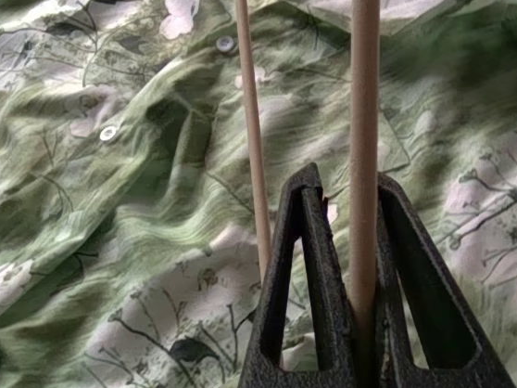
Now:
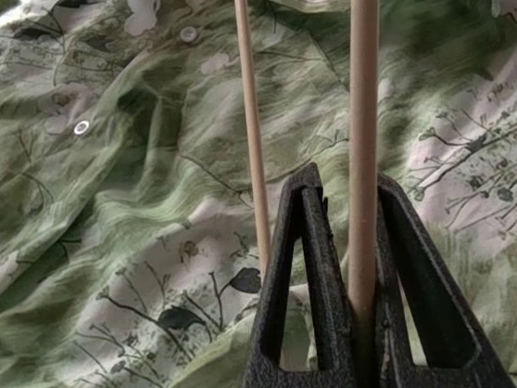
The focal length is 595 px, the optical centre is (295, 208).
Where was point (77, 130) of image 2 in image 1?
[103, 136]
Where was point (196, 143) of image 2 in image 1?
[224, 162]
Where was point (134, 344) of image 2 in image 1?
[144, 373]
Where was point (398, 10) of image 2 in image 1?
[447, 38]
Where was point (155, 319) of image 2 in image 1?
[167, 349]
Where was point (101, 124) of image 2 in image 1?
[128, 133]
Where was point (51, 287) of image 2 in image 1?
[63, 302]
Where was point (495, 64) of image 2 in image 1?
out of view
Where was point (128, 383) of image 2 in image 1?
out of view
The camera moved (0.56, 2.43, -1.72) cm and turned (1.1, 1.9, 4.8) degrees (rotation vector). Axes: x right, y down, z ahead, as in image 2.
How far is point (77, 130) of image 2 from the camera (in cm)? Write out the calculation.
In image 1: (103, 136)
Lens distortion: small
Without the rotation = (103, 136) rotated by (-1.1, -1.9, -4.8) degrees = (76, 164)
Parallax in y = 164 - 130 = 34 px
Pixels from centre = 164 - 208 = -44 px
Depth = (focal length * move down - pixels from centre * move ahead) / parallax = (595 * 2.43 - (-44) * (-1.72)) / 34 = (1445.85 - 75.68) / 34 = 1370.17 / 34 = 40.3 cm
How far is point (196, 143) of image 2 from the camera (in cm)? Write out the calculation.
In image 1: (224, 162)
Lens distortion: small
Without the rotation = (224, 162) rotated by (-1.1, -1.9, -4.8) degrees = (201, 180)
Parallax in y = 180 - 143 = 37 px
Pixels from centre = 180 - 208 = -28 px
Depth = (focal length * move down - pixels from centre * move ahead) / parallax = (595 * 2.43 - (-28) * (-1.72)) / 37 = (1445.85 - 48.16) / 37 = 1397.69 / 37 = 37.8 cm
